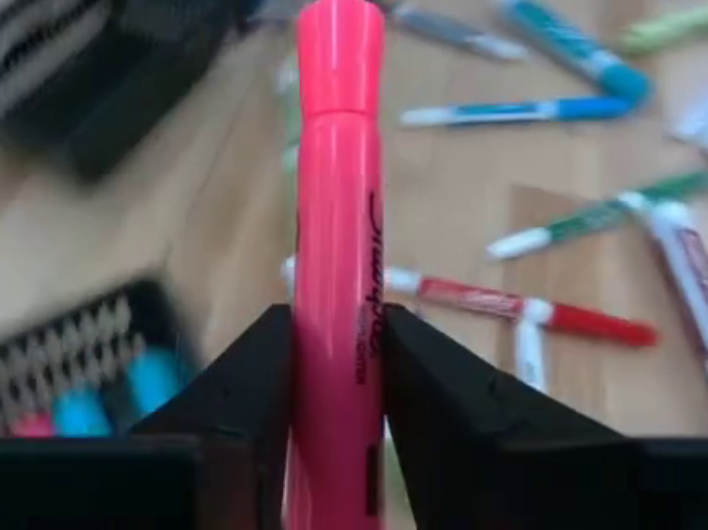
Input: A horizontal line sweeps up the photo from the bottom edge. Which of the light-blue marker near column 552, row 33 or the green marker near column 595, row 218 does it touch first?
[a] the green marker
[b] the light-blue marker
Output: [a]
Input: Asked to hand over the left-hand one of the two as seen in the picture, which would you give, the light-blue marker near column 552, row 33 or the pink marker near column 340, row 316?
[a] the light-blue marker
[b] the pink marker
Output: [b]
Input: If the photo were rotated 180 degrees, which side of the light-blue marker near column 552, row 33 would the pink marker near column 340, row 316 be on, left or right?
[a] right
[b] left
Output: [a]
Input: Would the camera flash's light be weaker by the time it reached the green marker near column 595, row 218 than at the pink marker near column 340, row 316?
[a] no
[b] yes
Output: [b]
Input: Suppose a depth sensor read the pink marker near column 340, row 316 as exactly as far away as the light-blue marker near column 552, row 33, and the reading for the light-blue marker near column 552, row 33 was accurate. Was the reading for the pink marker near column 340, row 316 too high or too low?
[a] too low
[b] too high
Output: [b]
Input: Moving sideways at a steady speed, the green marker near column 595, row 218 would exit the picture slowest by heading which way, left or right?
[a] left
[b] right
Output: [a]
